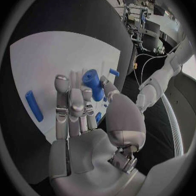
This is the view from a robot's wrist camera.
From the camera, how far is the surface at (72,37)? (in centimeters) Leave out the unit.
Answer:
7.9
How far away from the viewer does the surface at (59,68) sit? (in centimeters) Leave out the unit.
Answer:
8.6
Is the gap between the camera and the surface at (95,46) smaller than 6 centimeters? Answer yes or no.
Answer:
No
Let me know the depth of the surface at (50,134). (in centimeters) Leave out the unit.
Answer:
11.9
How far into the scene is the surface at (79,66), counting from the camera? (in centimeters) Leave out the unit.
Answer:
11.8
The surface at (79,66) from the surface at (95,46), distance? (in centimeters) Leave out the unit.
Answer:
6.4
